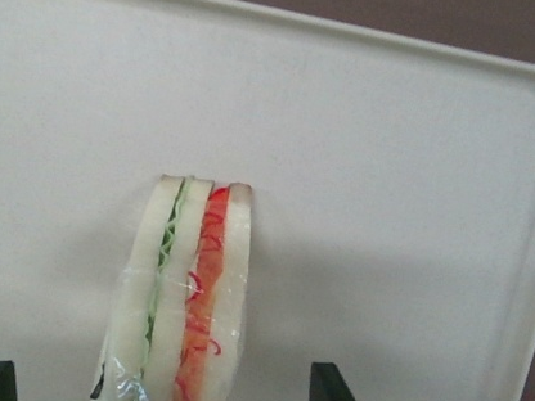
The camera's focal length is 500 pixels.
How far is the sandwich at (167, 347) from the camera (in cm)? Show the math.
True span ≈ 5.2 cm
Edge pixels: (106, 336), (239, 360)
Apparent span = √((239 - 106)² + (360 - 336)²) = 135 px
Depth = focal length × true span / apparent span = 500 × 5.2 / 135 = 19.3 cm
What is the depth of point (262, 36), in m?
0.241
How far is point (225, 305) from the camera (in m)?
0.201
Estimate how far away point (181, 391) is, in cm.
18.1
